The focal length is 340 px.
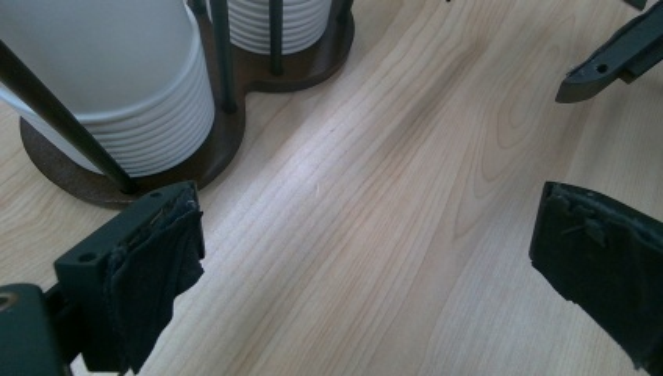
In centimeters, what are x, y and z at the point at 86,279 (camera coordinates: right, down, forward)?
(-4.1, 1.6, 5.7)

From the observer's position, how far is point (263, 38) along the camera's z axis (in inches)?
7.57

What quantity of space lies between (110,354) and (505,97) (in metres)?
0.265

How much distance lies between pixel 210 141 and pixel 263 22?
0.232 feet

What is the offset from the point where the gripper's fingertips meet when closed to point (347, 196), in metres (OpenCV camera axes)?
(0.000, -0.001, 0.078)

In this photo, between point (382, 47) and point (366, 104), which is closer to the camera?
point (366, 104)

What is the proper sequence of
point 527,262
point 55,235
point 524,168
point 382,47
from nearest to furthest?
1. point 55,235
2. point 527,262
3. point 524,168
4. point 382,47

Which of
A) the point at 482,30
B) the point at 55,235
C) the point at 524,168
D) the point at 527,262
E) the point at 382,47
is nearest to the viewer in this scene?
the point at 55,235

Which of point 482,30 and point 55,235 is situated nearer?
point 55,235

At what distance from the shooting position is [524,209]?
208 millimetres

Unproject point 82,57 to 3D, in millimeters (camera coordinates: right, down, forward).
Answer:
(-73, -39, 99)

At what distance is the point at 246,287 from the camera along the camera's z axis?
162mm

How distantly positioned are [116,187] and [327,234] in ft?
0.342

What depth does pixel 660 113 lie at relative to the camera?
26.7cm

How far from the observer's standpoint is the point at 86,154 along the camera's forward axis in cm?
11.9

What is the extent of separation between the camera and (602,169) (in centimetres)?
23.3

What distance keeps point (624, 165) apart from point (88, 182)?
0.333 metres

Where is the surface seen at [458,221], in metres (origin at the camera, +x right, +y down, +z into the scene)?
(0.075, 0.020, 0.196)

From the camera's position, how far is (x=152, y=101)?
125 millimetres

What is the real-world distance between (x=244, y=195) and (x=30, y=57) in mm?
102

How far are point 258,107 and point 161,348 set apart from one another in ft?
0.440

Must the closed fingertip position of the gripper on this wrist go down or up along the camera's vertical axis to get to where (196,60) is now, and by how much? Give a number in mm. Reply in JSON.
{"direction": "up", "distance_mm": 58}

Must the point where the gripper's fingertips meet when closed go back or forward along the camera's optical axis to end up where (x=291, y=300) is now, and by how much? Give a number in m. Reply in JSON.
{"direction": "forward", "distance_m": 0.051}

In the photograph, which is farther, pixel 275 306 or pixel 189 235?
pixel 275 306

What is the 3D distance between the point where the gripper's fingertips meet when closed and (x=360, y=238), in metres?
0.072

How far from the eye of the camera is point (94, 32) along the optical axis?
9.6 centimetres

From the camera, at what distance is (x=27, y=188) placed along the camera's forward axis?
16.2cm
